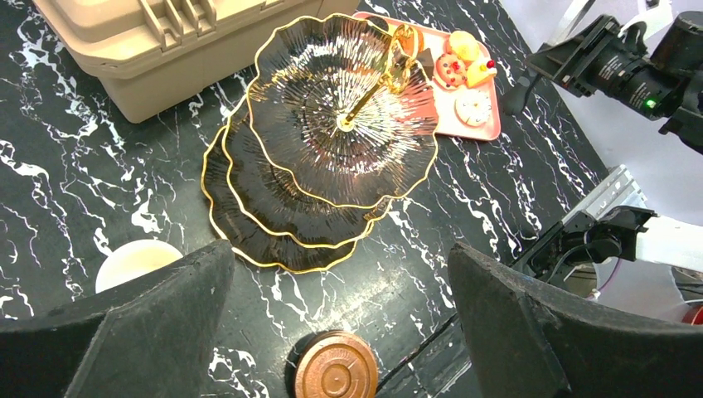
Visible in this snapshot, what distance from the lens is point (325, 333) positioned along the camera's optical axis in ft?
1.57

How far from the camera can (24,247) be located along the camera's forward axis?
405mm

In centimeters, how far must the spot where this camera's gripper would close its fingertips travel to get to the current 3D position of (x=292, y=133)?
15.0

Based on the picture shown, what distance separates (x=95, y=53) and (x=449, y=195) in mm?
524

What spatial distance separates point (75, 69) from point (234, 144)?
291 millimetres

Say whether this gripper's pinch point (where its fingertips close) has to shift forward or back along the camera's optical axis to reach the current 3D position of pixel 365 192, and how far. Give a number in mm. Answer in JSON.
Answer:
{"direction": "forward", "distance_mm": 136}

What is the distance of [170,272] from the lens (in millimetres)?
103

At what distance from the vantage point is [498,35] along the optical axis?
30.48 inches

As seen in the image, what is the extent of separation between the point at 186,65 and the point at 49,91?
198 millimetres

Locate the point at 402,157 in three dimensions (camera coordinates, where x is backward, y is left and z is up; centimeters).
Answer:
(-30.6, -4.9, 3.8)

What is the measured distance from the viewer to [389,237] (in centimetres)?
56.7

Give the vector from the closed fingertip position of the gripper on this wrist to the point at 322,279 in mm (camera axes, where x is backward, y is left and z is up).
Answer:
(-365, 30, -93)

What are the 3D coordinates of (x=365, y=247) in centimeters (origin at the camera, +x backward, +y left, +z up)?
(-54.9, -3.1, -6.9)

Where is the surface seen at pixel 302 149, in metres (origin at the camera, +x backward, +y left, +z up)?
(-0.275, 0.033, 0.040)

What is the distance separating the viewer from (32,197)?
419 mm

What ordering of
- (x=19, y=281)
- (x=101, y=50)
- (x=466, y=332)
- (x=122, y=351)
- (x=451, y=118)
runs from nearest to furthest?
(x=122, y=351)
(x=466, y=332)
(x=101, y=50)
(x=19, y=281)
(x=451, y=118)

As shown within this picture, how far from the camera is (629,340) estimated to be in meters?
0.06

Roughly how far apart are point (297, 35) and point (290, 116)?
0.07 metres

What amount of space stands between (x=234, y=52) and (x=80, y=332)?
1.538 feet

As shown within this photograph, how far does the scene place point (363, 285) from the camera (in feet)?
1.75

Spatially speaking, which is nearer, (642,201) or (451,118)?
(451,118)

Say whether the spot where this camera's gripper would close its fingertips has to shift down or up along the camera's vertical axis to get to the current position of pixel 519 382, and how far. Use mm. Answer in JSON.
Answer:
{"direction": "down", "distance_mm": 27}

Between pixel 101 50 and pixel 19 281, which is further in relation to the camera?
pixel 19 281

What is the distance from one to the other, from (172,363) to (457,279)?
10.0 cm

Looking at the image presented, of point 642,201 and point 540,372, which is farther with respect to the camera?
point 642,201

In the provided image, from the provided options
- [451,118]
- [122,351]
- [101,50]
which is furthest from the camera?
[451,118]

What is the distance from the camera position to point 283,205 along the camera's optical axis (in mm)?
369
